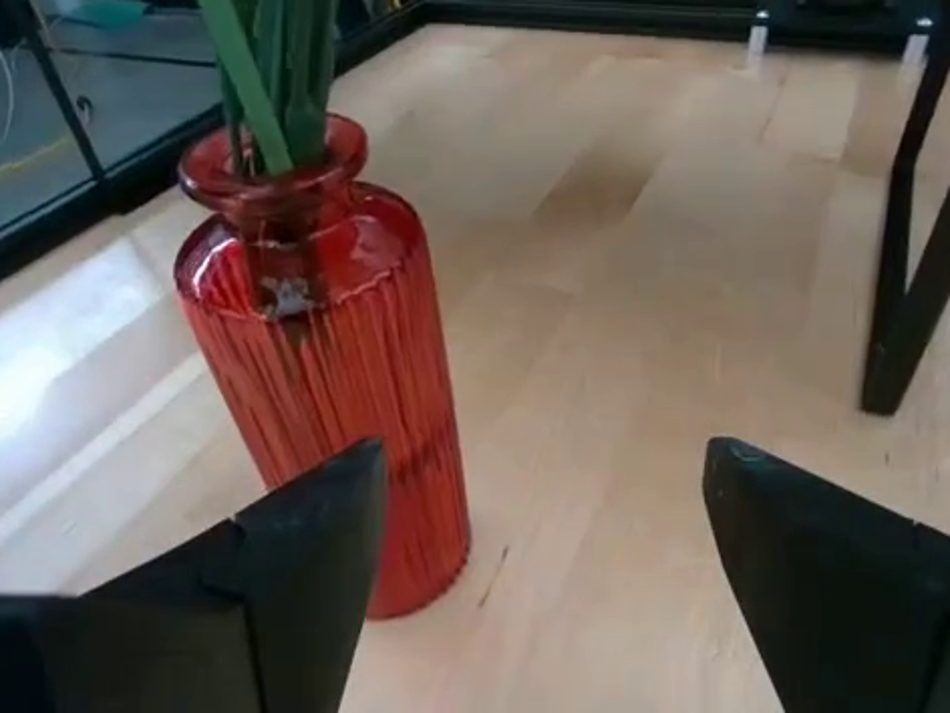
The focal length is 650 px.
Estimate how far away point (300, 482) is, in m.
0.087
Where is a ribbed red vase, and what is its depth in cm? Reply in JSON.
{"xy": [304, 266], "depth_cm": 12.3}
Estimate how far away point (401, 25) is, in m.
0.611
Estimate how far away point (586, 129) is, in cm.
42.9
